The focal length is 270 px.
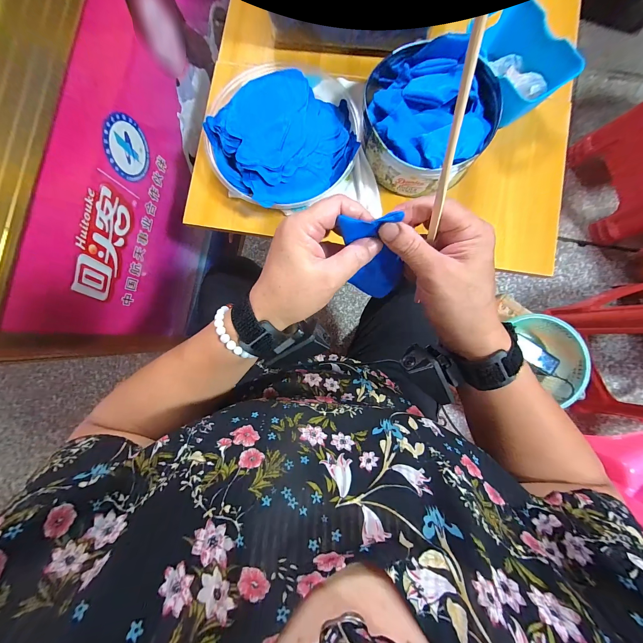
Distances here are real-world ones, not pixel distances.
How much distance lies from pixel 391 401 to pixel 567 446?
6.34 inches

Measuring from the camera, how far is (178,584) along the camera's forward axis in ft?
0.432

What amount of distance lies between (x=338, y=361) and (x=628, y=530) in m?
0.315

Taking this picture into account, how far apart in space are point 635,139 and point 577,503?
102.8cm

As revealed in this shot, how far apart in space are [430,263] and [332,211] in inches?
3.37

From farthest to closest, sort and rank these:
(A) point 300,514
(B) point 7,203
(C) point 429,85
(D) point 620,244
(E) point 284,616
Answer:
(D) point 620,244 → (C) point 429,85 → (B) point 7,203 → (A) point 300,514 → (E) point 284,616

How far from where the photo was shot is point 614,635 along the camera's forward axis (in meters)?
0.142

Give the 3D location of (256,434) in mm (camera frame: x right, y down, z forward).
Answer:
(-49, 85, 205)

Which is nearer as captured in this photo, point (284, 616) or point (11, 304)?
point (284, 616)

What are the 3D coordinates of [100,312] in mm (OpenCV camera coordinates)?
(-351, -15, 429)

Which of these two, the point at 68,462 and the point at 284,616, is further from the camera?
the point at 68,462

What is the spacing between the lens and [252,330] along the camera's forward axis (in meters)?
0.225

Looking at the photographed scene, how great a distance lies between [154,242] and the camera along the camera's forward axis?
0.518m

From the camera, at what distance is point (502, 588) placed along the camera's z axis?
0.148 meters

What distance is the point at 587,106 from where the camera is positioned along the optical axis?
0.899 metres

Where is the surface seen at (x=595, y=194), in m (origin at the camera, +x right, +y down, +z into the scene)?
(0.897, -0.417, 0.887)

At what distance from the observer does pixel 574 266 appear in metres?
0.878

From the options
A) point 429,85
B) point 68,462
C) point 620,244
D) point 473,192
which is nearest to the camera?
point 68,462

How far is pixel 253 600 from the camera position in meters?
0.134

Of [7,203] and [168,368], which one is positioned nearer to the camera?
[168,368]

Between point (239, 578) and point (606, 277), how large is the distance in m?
1.242

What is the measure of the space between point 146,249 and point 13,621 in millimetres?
501

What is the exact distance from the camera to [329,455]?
204 millimetres
